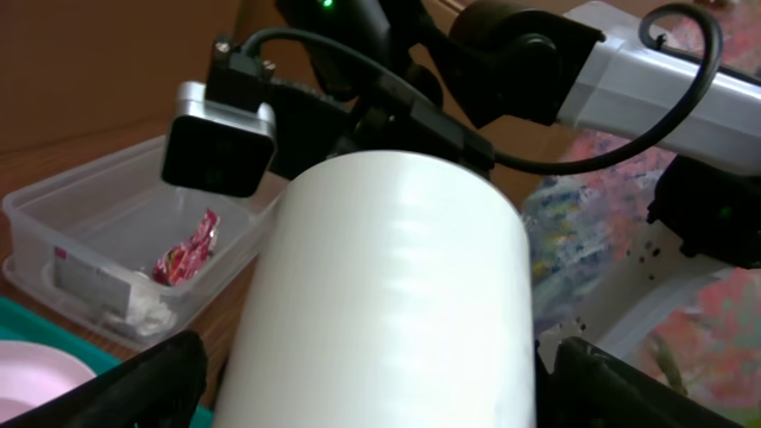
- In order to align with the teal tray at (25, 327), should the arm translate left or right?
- Left for the teal tray.
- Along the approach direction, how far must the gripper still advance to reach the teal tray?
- Close to 203mm.
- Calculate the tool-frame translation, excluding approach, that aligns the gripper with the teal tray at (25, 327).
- The gripper should go 332mm left and 179mm down.
